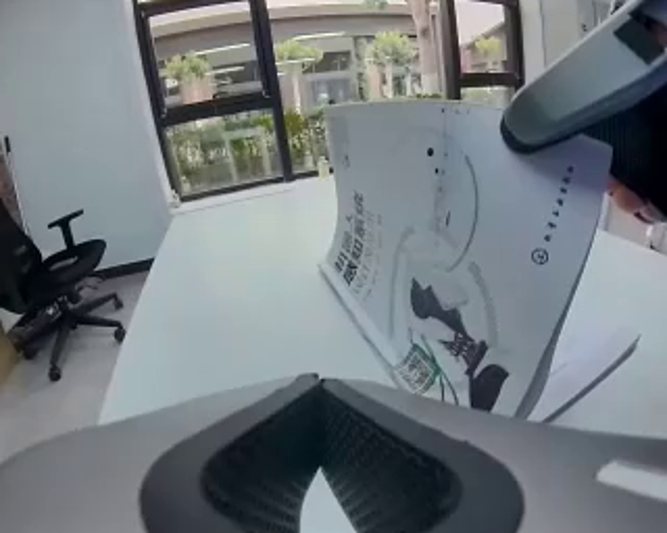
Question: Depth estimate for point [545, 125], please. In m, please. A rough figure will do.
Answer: Roughly 0.11 metres.

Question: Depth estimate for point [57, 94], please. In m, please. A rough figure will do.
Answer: Roughly 1.46 metres.

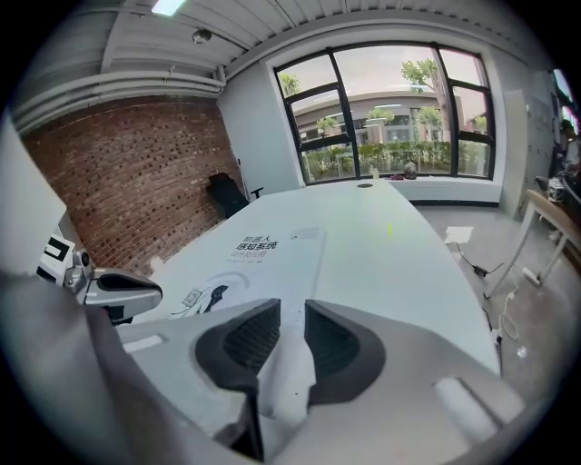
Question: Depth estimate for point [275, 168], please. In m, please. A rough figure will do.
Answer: Roughly 2.21 metres.

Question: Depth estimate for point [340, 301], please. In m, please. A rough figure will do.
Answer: Roughly 0.13 metres.

